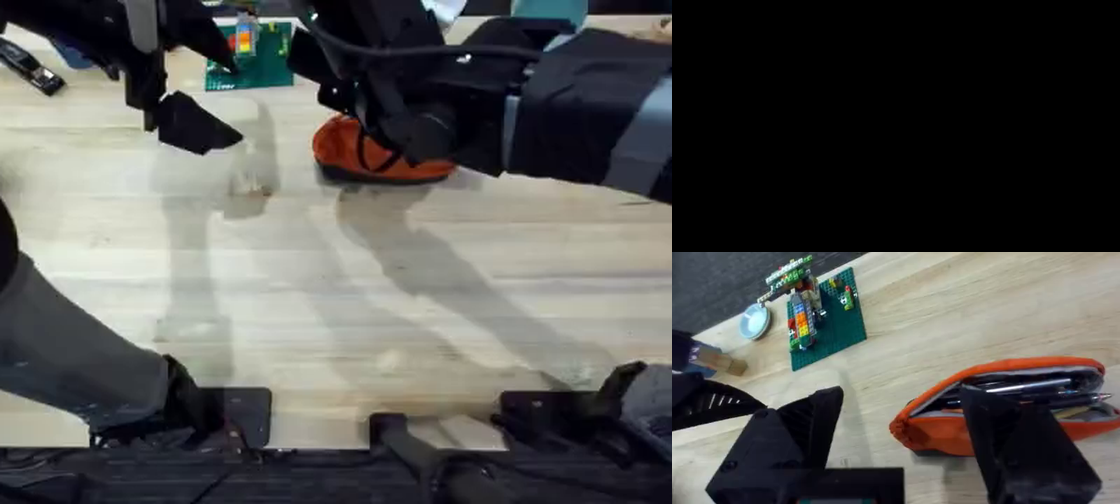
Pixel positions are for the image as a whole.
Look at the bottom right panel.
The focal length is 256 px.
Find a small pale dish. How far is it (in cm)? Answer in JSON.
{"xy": [754, 322], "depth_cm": 54.9}
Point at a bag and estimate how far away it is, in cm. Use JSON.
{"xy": [942, 436], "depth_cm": 26.7}
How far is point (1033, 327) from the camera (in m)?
0.332
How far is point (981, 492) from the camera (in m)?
0.306
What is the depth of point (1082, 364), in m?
0.222
